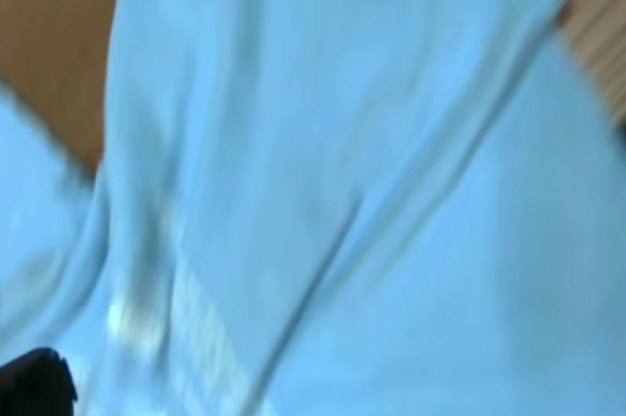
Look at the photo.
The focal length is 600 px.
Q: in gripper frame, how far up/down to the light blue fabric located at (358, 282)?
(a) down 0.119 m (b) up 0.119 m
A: a
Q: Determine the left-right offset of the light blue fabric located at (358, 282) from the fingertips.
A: right 0.003 m
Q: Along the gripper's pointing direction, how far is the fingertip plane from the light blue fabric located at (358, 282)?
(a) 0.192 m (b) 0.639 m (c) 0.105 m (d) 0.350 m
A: a
